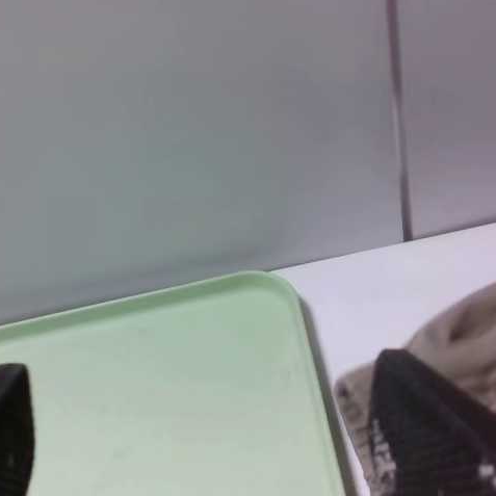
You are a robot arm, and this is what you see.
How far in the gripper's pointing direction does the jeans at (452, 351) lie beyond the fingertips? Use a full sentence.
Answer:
Only counting the approach direction, the jeans at (452, 351) is forward of the fingertip plane by 18.3 centimetres.
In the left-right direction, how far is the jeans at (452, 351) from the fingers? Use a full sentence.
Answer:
The left/right gap between the gripper fingers and the jeans at (452, 351) measures 14.2 centimetres right.
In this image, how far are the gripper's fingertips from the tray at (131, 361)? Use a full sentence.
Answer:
Right now, the tray at (131, 361) is 26.4 centimetres from the gripper tips.
